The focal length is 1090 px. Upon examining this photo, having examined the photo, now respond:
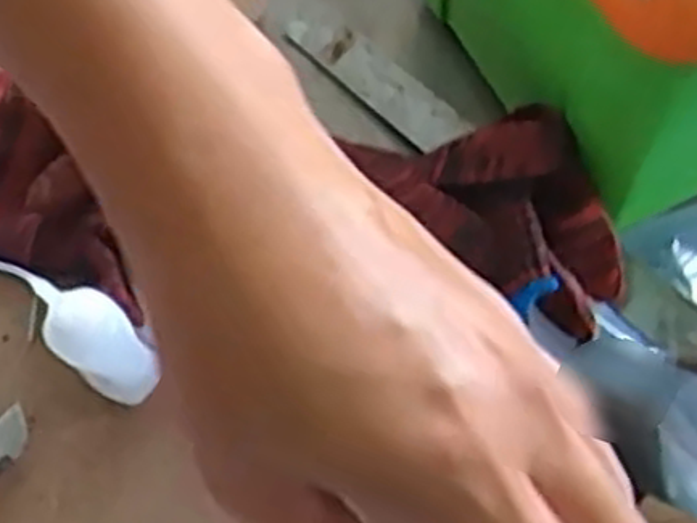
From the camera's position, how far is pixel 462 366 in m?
0.240

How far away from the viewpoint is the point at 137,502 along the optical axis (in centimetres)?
46.4

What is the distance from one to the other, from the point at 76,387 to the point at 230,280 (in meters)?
0.272

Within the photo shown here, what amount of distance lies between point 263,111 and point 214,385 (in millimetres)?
64

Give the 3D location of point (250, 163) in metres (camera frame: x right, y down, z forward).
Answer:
(-0.022, -0.022, 0.245)

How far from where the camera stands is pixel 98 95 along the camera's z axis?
0.811ft

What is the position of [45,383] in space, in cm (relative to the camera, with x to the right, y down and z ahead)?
(-13.1, 5.3, 49.1)

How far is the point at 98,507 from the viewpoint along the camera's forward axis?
467 millimetres

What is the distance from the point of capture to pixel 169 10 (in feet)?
0.831

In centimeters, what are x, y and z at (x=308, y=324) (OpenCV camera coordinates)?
(-0.8, 1.3, 23.5)

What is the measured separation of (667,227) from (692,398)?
9.4 cm

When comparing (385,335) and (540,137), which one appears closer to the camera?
(385,335)

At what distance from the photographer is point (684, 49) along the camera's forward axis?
362mm

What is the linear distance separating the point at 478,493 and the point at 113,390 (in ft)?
0.902

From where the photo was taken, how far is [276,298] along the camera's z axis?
235mm

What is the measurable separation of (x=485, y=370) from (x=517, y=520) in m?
0.033

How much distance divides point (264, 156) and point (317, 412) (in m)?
0.059

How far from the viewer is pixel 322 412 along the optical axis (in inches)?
9.20

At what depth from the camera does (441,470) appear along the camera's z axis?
229 millimetres
